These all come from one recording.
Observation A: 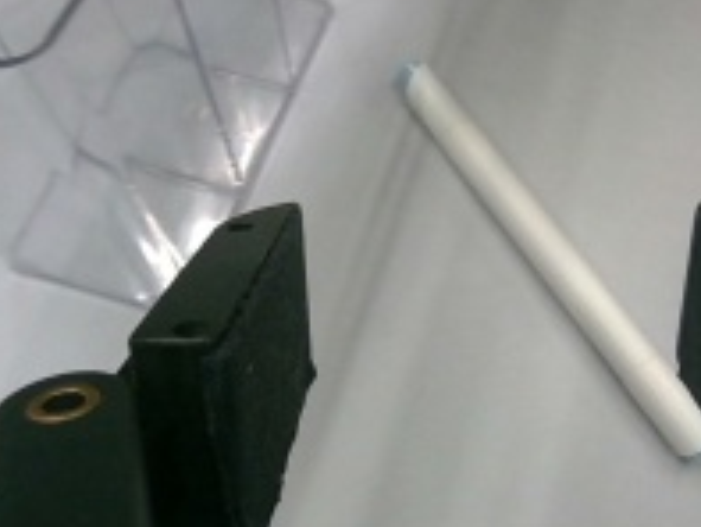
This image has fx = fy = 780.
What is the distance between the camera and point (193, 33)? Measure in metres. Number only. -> 0.18
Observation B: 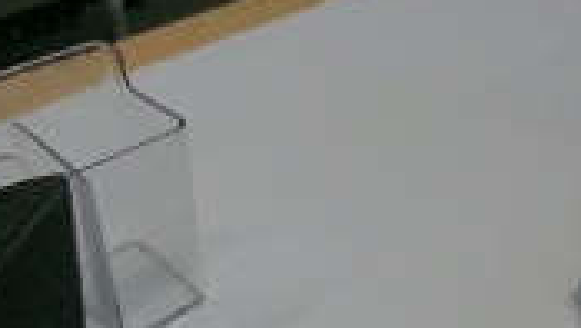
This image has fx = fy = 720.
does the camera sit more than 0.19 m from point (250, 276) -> yes
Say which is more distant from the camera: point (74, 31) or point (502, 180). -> point (74, 31)
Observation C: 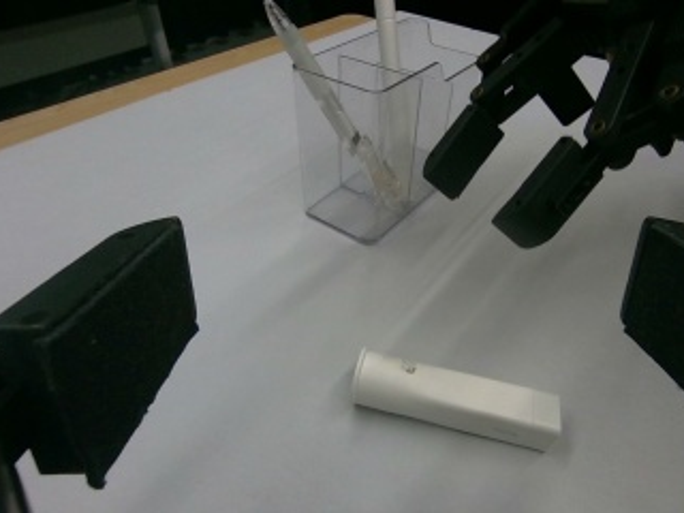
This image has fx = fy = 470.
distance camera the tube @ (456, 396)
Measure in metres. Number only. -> 0.19
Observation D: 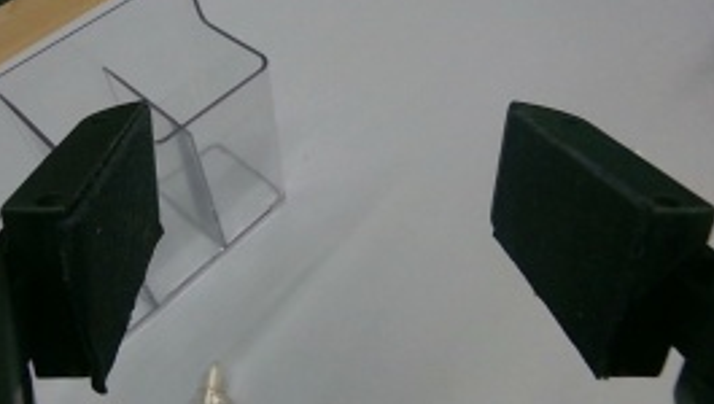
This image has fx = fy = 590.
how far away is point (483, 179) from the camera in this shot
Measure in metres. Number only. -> 0.30
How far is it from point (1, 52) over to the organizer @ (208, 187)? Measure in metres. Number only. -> 0.27
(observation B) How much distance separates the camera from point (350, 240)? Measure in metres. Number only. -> 0.35
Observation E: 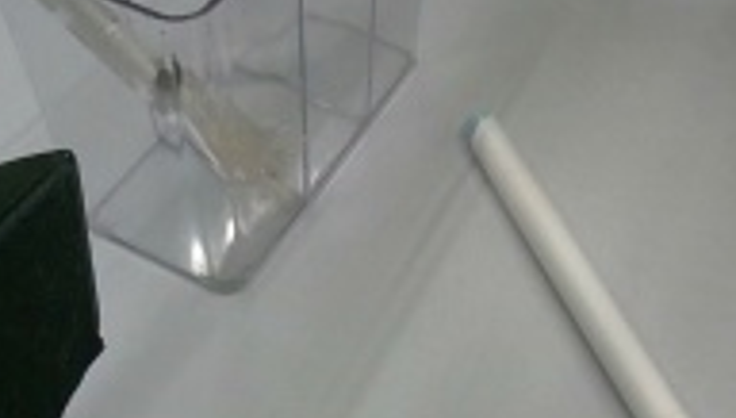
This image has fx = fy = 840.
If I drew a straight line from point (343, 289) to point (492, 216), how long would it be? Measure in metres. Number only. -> 0.06
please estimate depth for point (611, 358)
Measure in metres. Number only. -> 0.23
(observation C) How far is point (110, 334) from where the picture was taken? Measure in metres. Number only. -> 0.07
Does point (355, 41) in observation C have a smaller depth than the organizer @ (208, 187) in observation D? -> no
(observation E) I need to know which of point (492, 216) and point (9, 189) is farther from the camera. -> point (492, 216)
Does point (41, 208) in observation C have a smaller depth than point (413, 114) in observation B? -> yes
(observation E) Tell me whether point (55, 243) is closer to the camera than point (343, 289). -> yes
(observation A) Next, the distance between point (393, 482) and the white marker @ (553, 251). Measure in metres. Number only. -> 0.08
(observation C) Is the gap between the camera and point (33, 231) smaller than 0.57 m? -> yes
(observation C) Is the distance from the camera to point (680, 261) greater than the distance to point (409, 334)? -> no
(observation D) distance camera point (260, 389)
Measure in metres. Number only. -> 0.24
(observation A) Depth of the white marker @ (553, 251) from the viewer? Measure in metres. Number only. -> 0.21
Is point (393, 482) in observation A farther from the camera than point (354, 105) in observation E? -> no
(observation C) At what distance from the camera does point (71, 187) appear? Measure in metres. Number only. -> 0.35
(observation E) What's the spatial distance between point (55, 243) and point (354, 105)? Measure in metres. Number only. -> 0.20
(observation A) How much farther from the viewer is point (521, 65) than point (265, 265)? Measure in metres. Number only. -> 0.17
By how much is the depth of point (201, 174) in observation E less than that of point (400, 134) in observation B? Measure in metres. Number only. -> 0.22
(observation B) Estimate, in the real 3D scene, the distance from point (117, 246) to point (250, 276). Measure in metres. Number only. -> 0.08
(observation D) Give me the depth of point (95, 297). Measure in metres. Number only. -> 0.07
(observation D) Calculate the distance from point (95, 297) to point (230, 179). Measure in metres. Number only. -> 0.17
